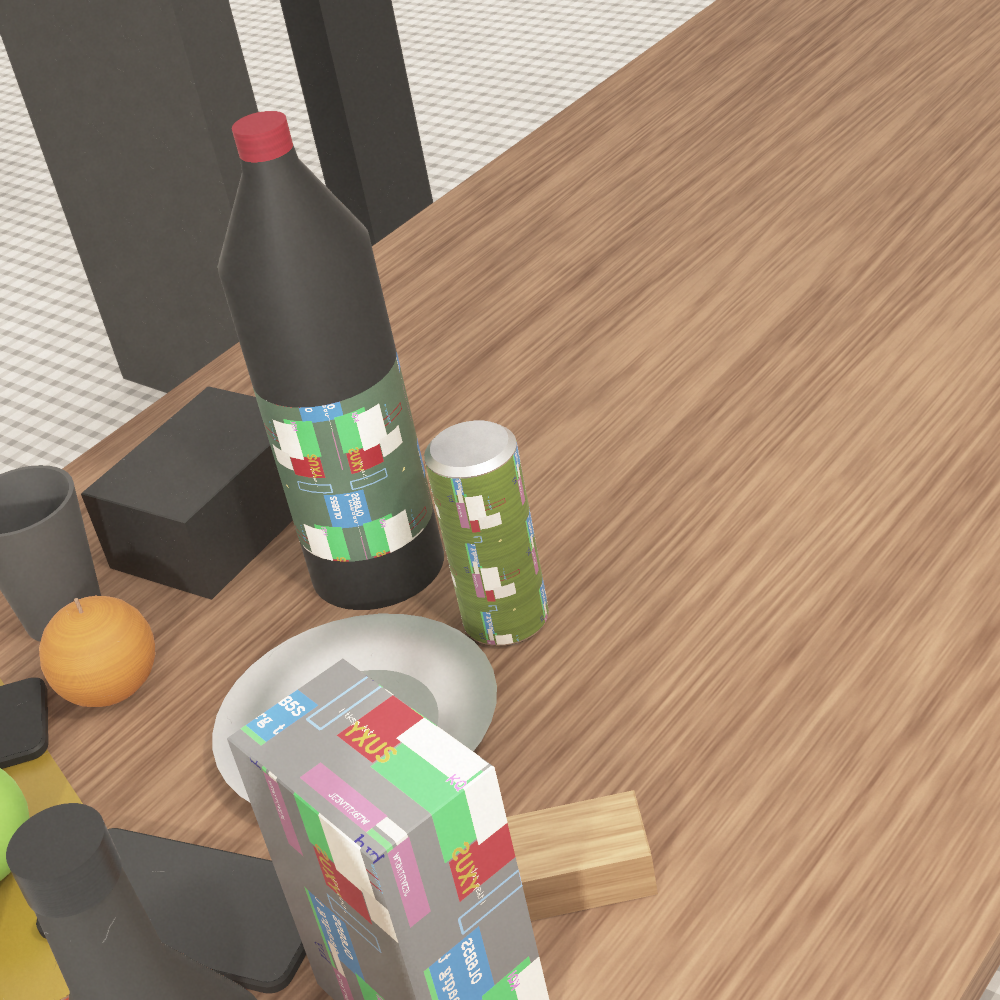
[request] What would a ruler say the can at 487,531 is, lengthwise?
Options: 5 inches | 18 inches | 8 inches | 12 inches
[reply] 5 inches
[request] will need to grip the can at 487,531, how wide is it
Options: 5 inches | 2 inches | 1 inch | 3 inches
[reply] 2 inches
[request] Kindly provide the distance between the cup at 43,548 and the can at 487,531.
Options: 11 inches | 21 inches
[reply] 11 inches
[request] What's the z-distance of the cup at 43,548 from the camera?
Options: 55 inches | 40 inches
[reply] 40 inches
